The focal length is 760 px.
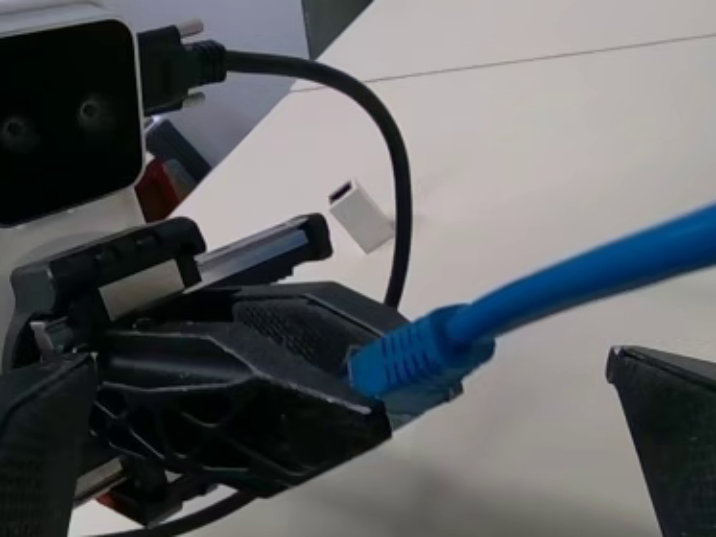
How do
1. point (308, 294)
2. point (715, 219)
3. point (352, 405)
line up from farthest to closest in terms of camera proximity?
point (308, 294), point (352, 405), point (715, 219)

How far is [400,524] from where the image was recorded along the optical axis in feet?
0.842

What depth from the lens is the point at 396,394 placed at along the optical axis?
0.095m

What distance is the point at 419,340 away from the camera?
0.301 feet

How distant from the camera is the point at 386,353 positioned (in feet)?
0.311

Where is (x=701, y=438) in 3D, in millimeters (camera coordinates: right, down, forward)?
(37, 18, 84)

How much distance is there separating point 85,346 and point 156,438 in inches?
1.06

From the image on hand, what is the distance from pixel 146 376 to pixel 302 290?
0.108 ft

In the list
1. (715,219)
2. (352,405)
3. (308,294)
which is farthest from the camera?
(308,294)

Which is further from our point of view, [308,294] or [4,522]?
[308,294]

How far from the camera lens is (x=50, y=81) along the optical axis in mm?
142

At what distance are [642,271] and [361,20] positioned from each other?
69.8 cm

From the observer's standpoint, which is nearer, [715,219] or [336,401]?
[715,219]

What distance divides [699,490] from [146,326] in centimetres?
10.1

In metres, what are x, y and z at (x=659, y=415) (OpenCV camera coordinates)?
(0.036, 0.018, 0.093)

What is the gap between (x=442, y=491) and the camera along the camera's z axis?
0.842 feet

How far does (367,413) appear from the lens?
95mm

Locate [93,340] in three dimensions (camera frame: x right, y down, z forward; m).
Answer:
(-0.052, 0.014, 0.145)

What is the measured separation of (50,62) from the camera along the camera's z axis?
141 mm

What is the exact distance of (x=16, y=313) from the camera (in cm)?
16.0

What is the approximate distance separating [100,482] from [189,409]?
5.0 cm

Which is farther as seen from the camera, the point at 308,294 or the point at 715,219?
the point at 308,294

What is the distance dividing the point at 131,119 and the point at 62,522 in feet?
0.326
